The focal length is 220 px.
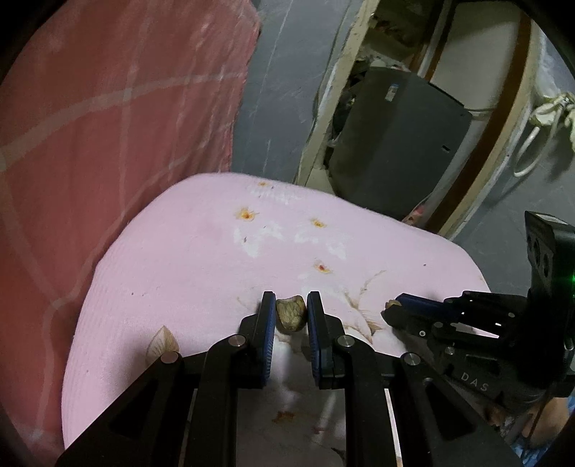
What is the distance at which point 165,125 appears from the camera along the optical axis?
0.170 metres

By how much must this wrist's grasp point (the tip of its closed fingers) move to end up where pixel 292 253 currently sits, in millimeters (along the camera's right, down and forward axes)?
(3, -26, 38)

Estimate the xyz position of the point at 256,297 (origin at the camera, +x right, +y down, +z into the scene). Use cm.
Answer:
(-2.0, 3.4, 13.2)

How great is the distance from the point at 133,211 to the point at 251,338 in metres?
0.172

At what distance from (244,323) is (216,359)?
0.089ft

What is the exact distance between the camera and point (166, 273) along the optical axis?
12.3 cm

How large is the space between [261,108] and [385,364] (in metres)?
0.591

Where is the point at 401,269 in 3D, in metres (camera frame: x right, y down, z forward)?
(0.114, 0.028, 0.202)

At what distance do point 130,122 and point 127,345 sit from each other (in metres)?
0.148

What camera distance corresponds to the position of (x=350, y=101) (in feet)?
3.960

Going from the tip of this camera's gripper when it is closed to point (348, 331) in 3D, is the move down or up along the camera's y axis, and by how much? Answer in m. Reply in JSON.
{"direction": "down", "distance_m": 0.026}

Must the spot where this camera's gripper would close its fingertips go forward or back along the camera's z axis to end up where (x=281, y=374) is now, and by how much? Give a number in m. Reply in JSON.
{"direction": "back", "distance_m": 0.030}

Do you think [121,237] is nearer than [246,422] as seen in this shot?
No

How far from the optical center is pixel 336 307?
0.150 meters

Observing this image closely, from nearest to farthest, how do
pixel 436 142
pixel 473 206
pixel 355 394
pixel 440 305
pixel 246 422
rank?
pixel 355 394, pixel 246 422, pixel 440 305, pixel 473 206, pixel 436 142

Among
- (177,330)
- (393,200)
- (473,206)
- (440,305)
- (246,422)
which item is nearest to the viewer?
(246,422)

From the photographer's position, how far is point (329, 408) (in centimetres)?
9.2

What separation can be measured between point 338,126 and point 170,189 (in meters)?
1.477

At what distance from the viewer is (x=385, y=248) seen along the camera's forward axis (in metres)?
0.219

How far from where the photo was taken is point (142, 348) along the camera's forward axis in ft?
0.283

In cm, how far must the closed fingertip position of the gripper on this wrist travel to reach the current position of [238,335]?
5.3

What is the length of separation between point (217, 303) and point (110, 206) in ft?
0.381

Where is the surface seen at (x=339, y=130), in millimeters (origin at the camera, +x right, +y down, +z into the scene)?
(356, -794, 1394)

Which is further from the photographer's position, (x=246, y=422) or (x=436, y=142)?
(x=436, y=142)

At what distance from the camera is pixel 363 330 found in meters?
0.143

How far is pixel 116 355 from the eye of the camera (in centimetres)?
7.9

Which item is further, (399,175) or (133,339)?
(399,175)
